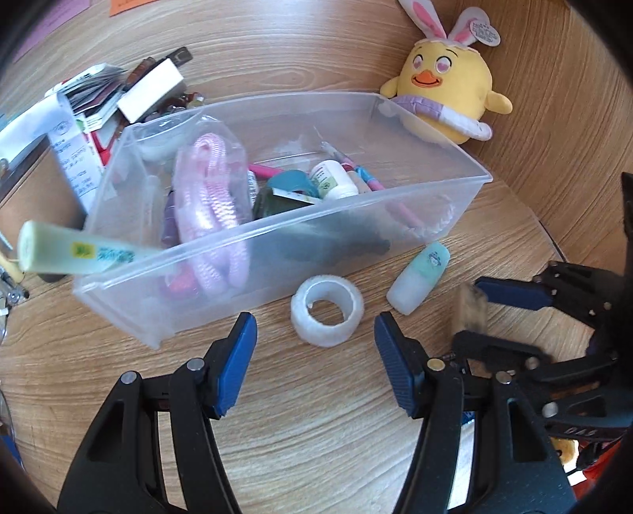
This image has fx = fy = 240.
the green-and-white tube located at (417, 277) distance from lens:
16cm
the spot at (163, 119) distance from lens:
15cm
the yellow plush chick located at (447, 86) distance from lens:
22cm
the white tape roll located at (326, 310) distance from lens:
15cm
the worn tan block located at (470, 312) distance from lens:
12cm
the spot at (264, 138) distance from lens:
22cm
